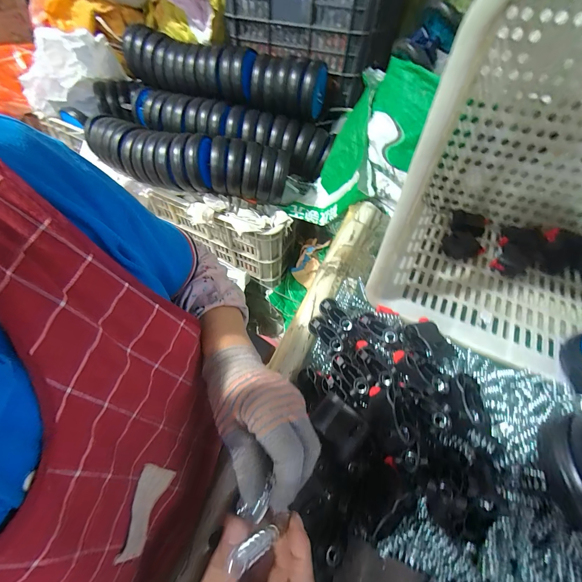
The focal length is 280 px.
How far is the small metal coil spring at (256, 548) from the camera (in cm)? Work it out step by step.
Opposite edges: (228, 573), (277, 527)
Physical span ≈ 4.8 cm
Span in pixels = √((277 − 228)² + (573 − 527)²) = 67 px
Distance from the camera = focal length × physical span ÷ span in pixels = 280 × 4.8 ÷ 67 = 20.1 cm
